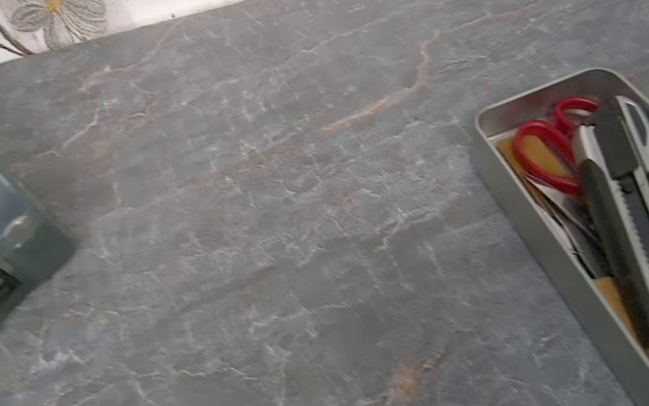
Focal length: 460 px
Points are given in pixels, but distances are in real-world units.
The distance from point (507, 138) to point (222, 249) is 18.9 cm.
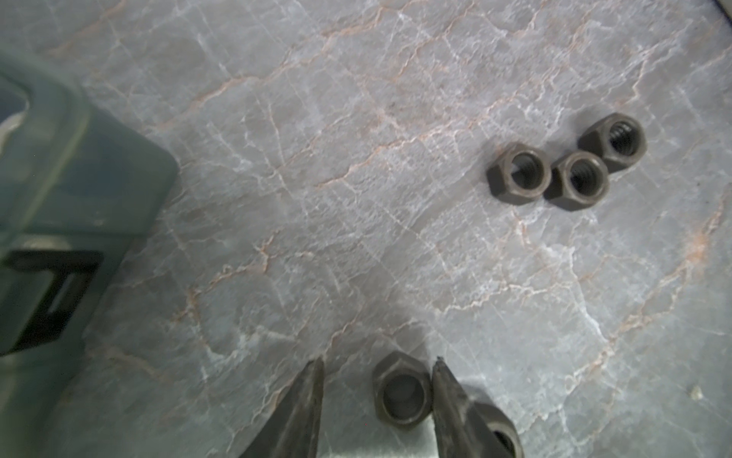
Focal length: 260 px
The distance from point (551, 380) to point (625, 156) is 9.3 cm.
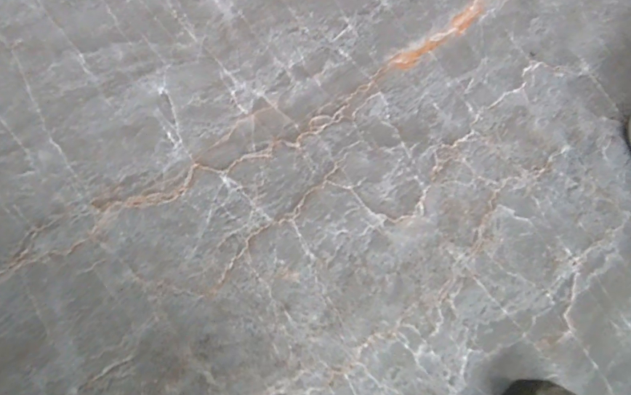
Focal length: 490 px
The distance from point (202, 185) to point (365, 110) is 6.2 cm.
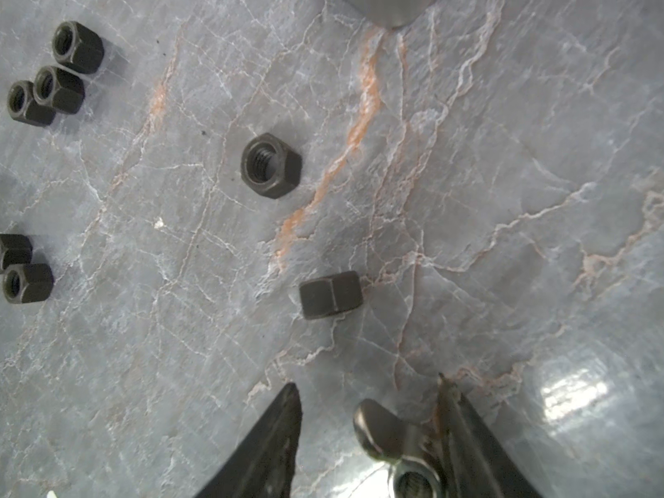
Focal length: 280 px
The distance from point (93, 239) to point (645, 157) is 24.5 cm.
